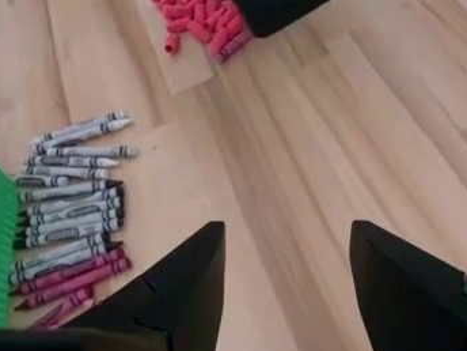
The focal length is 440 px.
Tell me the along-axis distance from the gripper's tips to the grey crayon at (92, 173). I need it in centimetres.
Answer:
~23 cm
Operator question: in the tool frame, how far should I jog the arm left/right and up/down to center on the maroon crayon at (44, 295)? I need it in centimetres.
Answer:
Left by 16 cm / down by 15 cm
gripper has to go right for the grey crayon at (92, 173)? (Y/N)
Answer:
N
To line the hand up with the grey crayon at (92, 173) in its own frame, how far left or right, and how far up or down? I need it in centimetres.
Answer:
Left by 14 cm / down by 8 cm
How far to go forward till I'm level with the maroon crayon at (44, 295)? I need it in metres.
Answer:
~0.17 m
